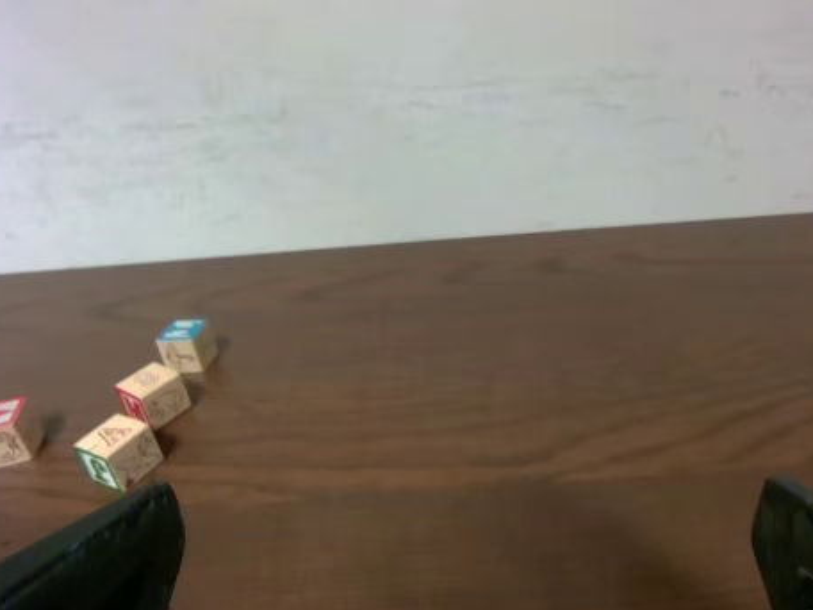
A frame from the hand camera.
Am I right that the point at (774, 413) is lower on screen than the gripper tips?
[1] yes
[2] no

[2] no

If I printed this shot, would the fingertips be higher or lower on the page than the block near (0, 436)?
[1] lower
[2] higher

[1] lower

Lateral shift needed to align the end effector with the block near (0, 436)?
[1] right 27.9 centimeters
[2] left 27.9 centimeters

[2] left 27.9 centimeters

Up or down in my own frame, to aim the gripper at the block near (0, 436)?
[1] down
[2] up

[1] down

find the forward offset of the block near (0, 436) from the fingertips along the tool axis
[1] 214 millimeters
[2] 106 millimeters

[1] 214 millimeters

